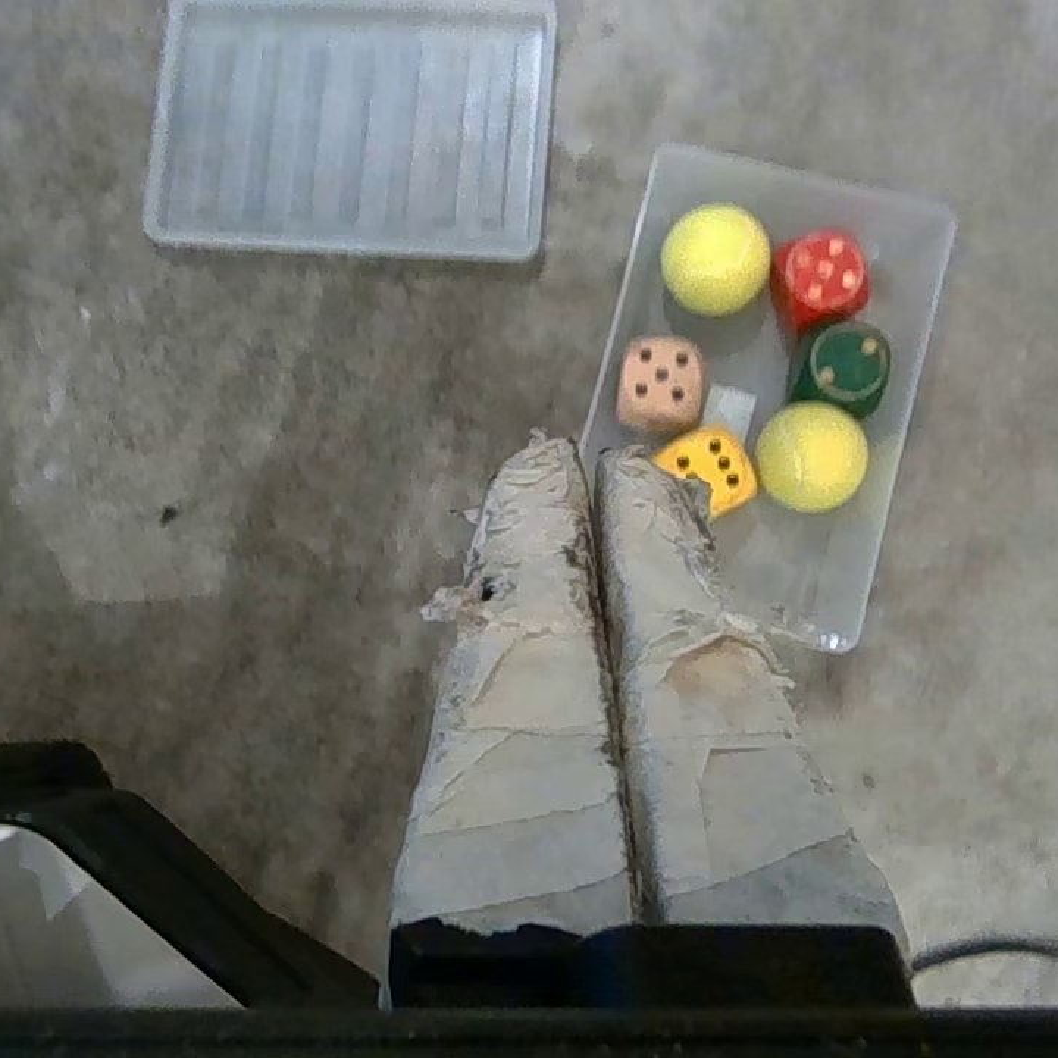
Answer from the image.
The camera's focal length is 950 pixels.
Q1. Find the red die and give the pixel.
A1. (819, 274)

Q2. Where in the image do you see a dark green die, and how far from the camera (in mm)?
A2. (841, 369), 560 mm

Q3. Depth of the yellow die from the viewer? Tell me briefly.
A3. It's roughly 562 mm from the lens.

